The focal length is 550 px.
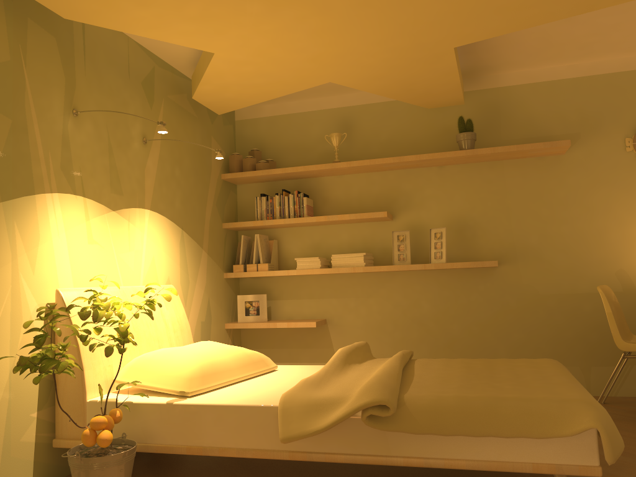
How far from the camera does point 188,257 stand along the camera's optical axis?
12.7 ft

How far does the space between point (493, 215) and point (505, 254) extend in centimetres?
31

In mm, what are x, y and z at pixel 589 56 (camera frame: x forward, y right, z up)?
(3927, 1937, 1295)

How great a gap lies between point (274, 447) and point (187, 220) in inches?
81.1

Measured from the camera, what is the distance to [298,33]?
2.83 metres

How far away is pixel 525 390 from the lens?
84.5 inches

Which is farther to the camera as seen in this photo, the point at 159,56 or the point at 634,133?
the point at 634,133

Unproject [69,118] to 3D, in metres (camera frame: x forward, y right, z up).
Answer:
(2.80, -1.26, 0.61)

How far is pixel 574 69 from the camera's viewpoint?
4053 mm

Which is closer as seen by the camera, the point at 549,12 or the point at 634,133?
the point at 549,12

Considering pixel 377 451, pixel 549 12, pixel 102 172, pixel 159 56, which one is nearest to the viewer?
pixel 377 451

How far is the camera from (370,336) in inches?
171

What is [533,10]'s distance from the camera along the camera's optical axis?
268cm

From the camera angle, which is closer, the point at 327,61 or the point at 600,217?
the point at 327,61

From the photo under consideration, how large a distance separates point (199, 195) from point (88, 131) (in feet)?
4.01

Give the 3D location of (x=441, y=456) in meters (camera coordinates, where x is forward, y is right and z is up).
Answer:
(2.04, 0.46, -0.81)

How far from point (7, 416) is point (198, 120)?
2475mm

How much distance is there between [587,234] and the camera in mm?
3957

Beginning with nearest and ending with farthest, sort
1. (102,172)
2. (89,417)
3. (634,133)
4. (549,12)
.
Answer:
(89,417), (549,12), (102,172), (634,133)

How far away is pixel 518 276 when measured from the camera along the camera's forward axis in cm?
407

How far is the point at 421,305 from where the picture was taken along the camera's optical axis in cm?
425

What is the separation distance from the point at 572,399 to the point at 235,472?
1.53 metres

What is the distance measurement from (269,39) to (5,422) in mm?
2179
